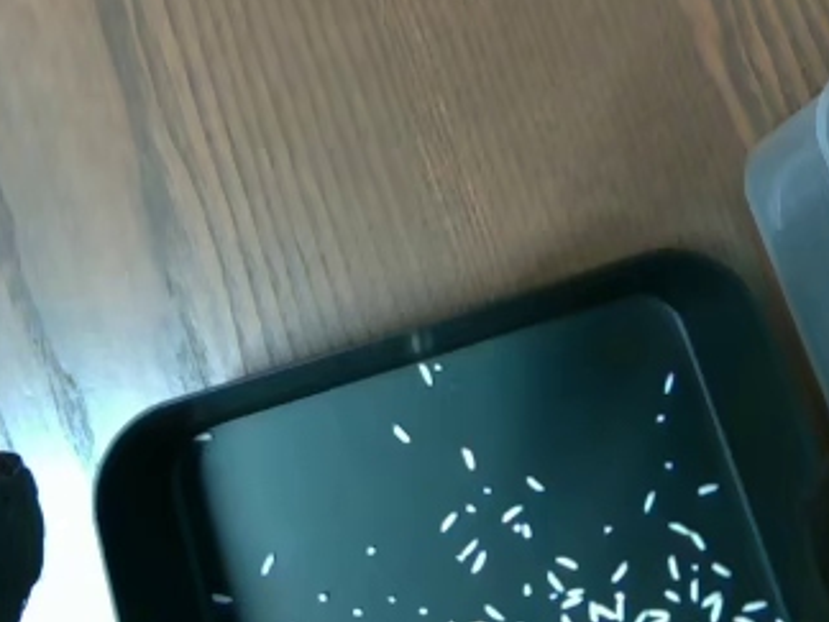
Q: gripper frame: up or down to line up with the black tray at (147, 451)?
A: Down.
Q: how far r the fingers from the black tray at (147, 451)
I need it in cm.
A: 17.9 cm.
